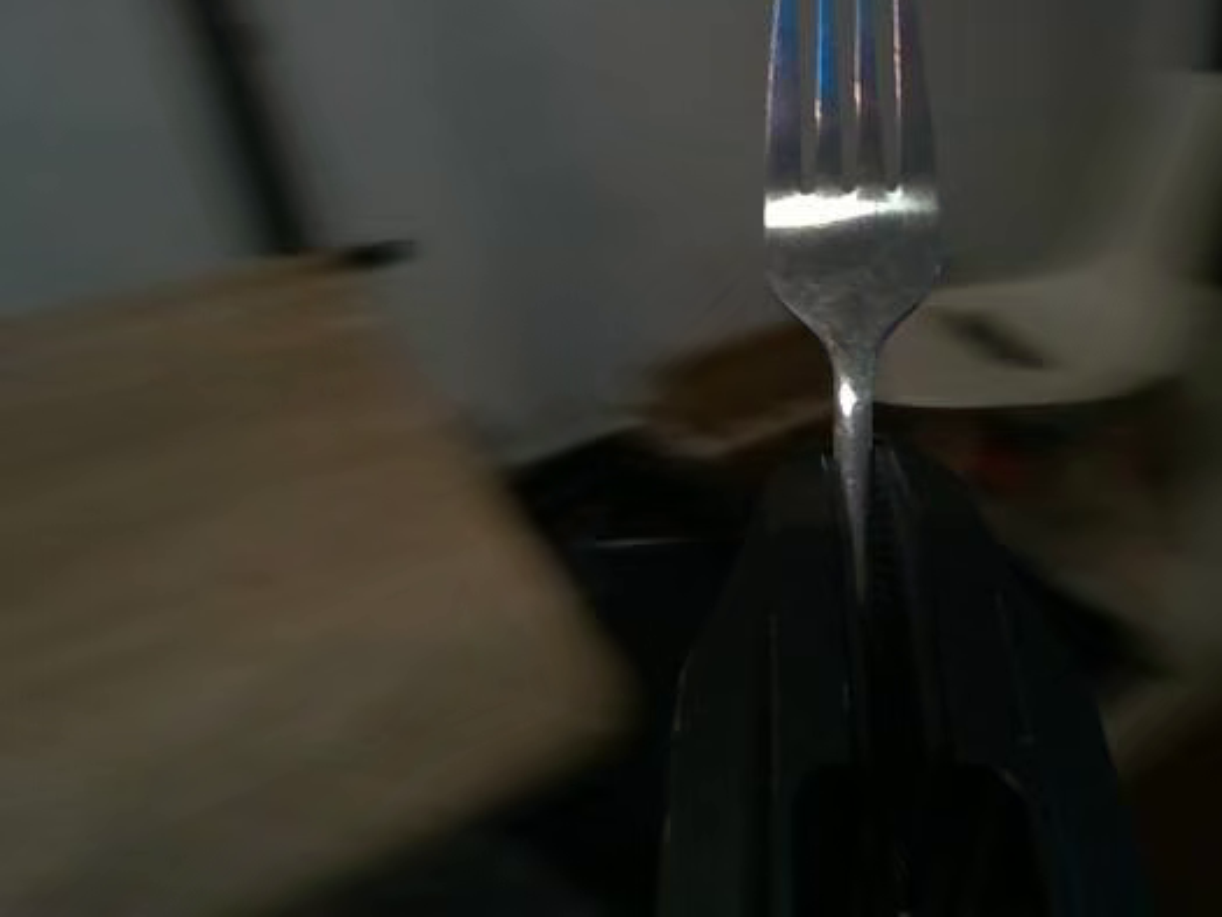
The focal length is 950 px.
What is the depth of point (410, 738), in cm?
25.8
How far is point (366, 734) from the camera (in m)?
0.260
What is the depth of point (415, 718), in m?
0.264
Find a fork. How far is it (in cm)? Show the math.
Position in the image: (855, 259)
Edge pixels: (769, 275), (943, 259)
Span in the image = √((943 - 769)² + (275 - 259)²) = 175 px
Real span ≈ 2.2 cm
Depth = focal length · real span / span in the image = 950 · 2.2 / 175 = 11.9 cm
